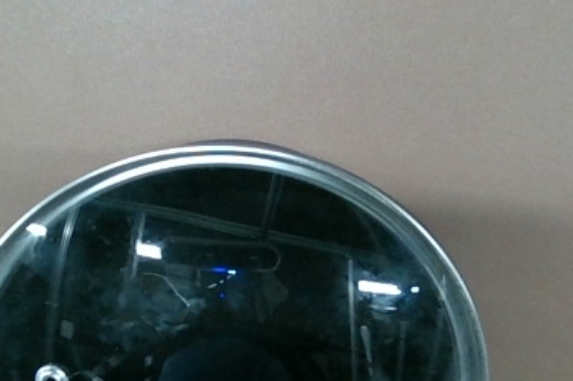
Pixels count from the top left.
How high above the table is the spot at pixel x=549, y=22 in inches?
0.0 inches
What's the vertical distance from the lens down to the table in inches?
9.9 inches
